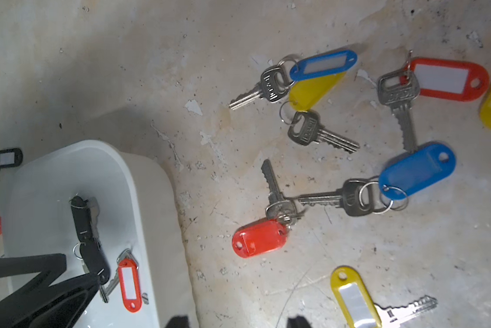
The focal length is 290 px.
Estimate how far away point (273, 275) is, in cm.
23.6
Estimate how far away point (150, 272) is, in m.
0.204
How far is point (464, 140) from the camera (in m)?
0.187
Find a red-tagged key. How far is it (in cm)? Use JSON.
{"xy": [261, 236], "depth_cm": 23.7}
